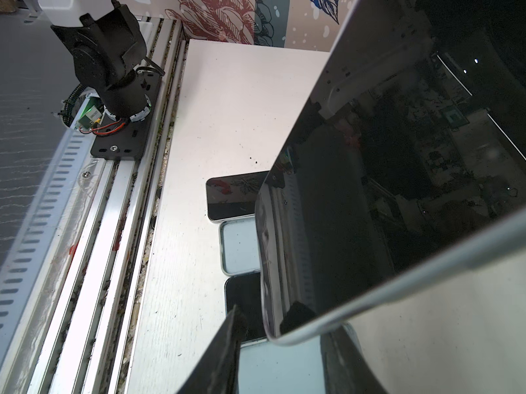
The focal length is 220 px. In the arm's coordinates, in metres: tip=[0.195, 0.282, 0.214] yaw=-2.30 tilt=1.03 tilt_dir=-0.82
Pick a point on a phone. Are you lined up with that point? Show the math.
Phone: pixel (231, 192)
Spot straight below the gripper: (254, 332)
Error right in the image ≈ -0.045 m
Error up in the image ≈ 0.176 m
Image right, in the arm's axes = (cos(yaw), sin(yaw)) = (cos(-2.30), sin(-2.30)) = (-0.666, -0.746)
Image up, in the arm's axes = (-sin(yaw), cos(yaw)) = (0.746, -0.666)
Move = error right × image right + error up × image up = -0.045 × (-0.666, -0.746) + 0.176 × (0.746, -0.666) = (0.161, -0.084) m
New position = tip + move = (0.195, 0.282) + (0.161, -0.084) = (0.356, 0.198) m
Distance to move = √(0.161² + (-0.084)²) = 0.182 m
Lined up (within 0.02 m)? 0.182 ≥ 0.02, so no
